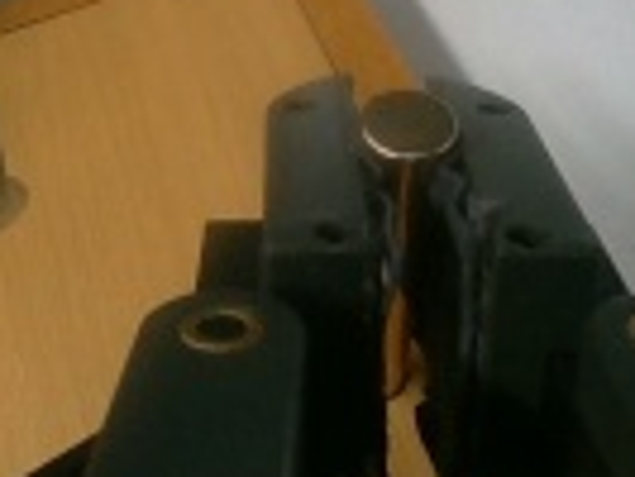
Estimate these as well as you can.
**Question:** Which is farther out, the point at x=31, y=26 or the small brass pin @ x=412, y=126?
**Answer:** point at x=31, y=26

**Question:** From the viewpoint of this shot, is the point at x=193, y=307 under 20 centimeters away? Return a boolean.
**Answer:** True

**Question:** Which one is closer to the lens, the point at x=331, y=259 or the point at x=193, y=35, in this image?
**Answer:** point at x=331, y=259

